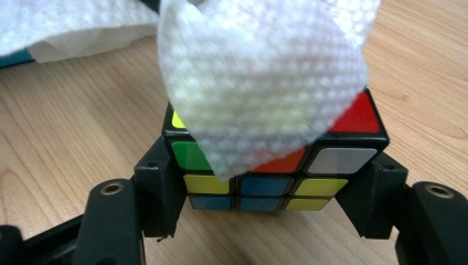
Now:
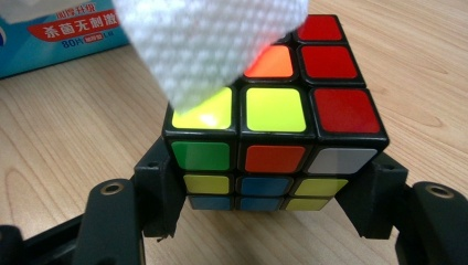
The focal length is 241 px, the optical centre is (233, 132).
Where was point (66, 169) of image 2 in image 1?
[67, 172]
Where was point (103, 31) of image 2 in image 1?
hidden
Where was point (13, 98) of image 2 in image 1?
[11, 92]
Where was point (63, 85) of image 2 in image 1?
[65, 79]
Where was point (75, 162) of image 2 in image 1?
[77, 165]
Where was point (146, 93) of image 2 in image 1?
[153, 91]
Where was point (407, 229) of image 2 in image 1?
on the gripper
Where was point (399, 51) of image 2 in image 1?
[419, 55]
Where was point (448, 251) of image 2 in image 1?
on the gripper
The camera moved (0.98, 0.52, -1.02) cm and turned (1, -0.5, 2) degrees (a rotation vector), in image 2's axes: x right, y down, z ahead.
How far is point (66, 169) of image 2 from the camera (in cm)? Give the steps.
Same point in image 1: (67, 172)
Lens distortion: small
With the camera's turn undone = (67, 172) rotated by (-1, 0.5, -2) degrees = (71, 182)
Parallax in y = 182 − 169 = 13 px
Pixels from centre = 182 − 132 = 50 px
Depth = (focal length × move down − pixels from centre × move ahead) ÷ parallax = (241 × 0.52 − 50 × (-1.02)) ÷ 13 = (125.32 − (-51)) ÷ 13 = 176.32 ÷ 13 = 13.6 cm
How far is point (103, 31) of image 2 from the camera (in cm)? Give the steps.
Same point in image 1: hidden, so can't triangulate
Depth ≈ 18.2 cm
